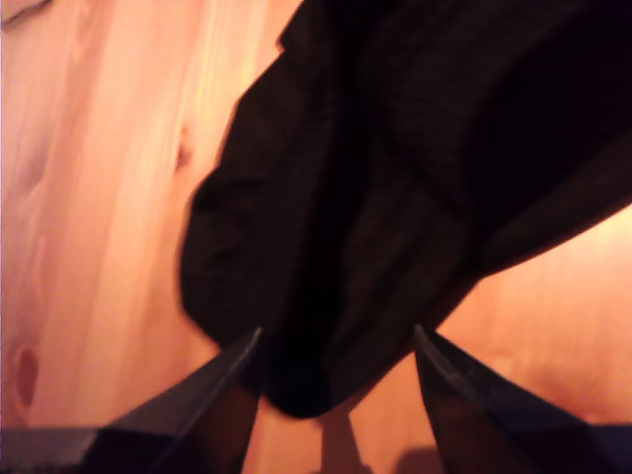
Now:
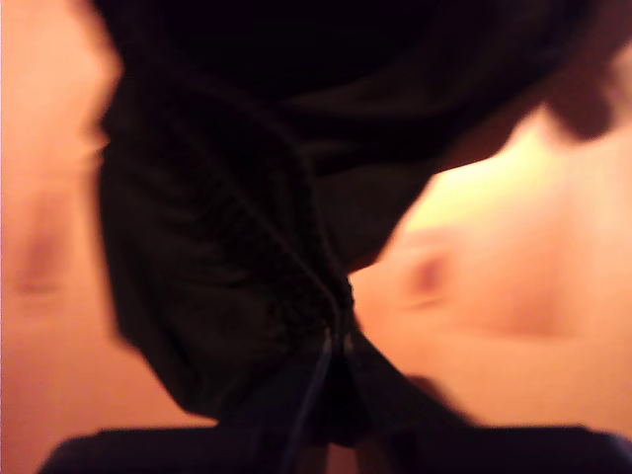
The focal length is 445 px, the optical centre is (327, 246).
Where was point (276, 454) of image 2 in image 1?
on the gripper
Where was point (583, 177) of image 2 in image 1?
out of view
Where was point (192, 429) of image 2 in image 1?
on the gripper
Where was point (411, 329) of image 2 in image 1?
out of view
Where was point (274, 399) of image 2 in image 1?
on the gripper
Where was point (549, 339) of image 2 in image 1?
out of view
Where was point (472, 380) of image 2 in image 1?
out of view
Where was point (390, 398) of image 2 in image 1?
on the gripper
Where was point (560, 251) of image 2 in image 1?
out of view
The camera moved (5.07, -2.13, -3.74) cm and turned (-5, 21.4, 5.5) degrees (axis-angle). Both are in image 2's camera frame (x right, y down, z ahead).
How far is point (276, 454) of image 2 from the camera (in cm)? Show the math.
In image 1: it moves with the camera, so can't triangulate
Depth ≈ 6.5 cm
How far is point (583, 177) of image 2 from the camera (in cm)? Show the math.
In image 1: out of view, so can't triangulate
Depth ≈ 18.1 cm
